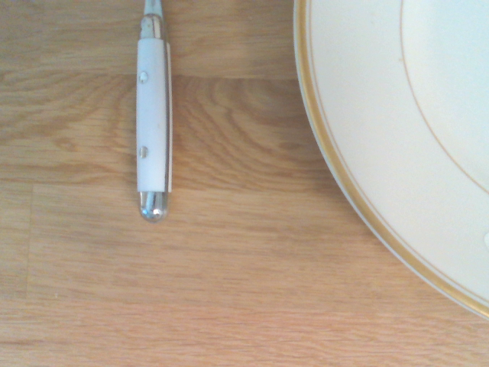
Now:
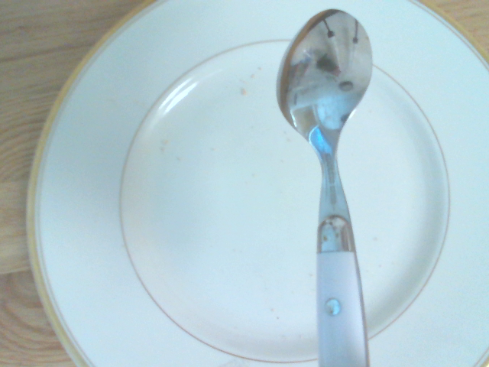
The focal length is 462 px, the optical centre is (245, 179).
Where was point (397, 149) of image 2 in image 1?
out of view
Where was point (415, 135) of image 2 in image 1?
out of view
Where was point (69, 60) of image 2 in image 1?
out of view
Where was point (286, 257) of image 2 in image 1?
out of view
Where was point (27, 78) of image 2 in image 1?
out of view
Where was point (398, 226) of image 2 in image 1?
out of view
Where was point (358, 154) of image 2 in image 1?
out of view
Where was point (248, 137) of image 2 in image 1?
out of view
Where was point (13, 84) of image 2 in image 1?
out of view
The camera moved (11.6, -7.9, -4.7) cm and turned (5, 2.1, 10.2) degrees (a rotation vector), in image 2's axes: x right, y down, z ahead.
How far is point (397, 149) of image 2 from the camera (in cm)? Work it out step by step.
Match in image 1: out of view, so can't triangulate
Depth: about 25.8 cm
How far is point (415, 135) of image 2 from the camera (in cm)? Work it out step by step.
Match in image 1: out of view, so can't triangulate
Depth: about 25.8 cm
